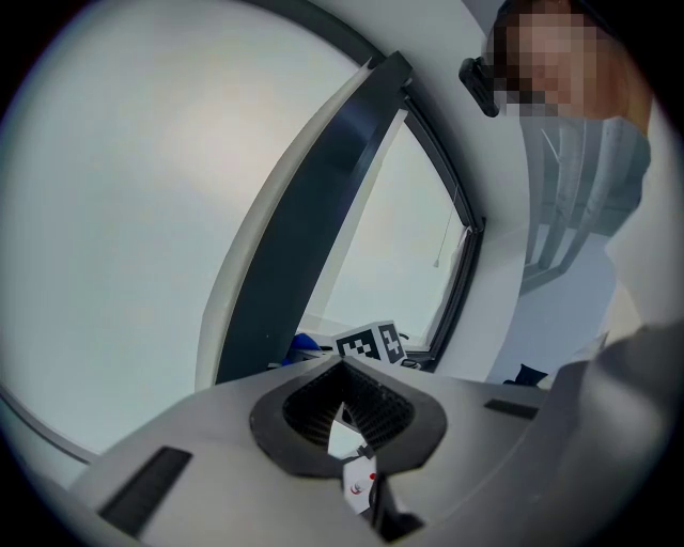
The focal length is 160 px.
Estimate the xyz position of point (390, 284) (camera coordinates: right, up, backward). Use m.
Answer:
(0.165, -0.035, -0.518)

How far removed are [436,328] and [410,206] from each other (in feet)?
2.081

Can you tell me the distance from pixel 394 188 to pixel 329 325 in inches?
17.46

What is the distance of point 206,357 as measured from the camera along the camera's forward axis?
0.197m

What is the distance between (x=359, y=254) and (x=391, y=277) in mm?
158

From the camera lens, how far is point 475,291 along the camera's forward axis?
28.21 inches

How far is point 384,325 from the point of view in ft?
0.690

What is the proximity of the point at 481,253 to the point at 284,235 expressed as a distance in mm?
1025

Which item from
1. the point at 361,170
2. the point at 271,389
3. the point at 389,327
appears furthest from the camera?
the point at 361,170

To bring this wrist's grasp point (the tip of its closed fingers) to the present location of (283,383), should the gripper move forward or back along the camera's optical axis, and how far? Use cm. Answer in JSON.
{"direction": "back", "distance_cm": 4.1}

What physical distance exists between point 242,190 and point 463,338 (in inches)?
40.49

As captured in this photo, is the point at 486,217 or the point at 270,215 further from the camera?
the point at 486,217

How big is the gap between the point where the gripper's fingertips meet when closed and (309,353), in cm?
17.3

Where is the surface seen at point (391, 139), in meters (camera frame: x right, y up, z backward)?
(0.156, 0.414, -0.398)

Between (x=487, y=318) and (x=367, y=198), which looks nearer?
(x=367, y=198)

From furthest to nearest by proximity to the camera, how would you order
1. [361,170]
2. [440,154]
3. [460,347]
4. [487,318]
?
[460,347] → [487,318] → [440,154] → [361,170]

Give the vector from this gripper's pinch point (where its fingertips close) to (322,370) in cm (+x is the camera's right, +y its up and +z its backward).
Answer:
(-1.8, -0.2, 2.5)

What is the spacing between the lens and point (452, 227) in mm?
700

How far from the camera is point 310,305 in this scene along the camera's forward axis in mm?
375

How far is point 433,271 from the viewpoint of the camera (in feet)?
2.173

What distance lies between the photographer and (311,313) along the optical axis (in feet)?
1.251

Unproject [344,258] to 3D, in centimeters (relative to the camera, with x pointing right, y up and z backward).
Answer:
(1.0, 4.1, -40.1)

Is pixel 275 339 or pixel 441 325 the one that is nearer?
pixel 275 339

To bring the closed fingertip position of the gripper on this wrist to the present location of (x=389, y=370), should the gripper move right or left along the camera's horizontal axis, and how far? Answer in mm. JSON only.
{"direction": "right", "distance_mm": 20}

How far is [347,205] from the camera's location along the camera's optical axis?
0.281 meters

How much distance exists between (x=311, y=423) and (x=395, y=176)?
0.563m

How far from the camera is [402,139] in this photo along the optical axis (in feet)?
1.384
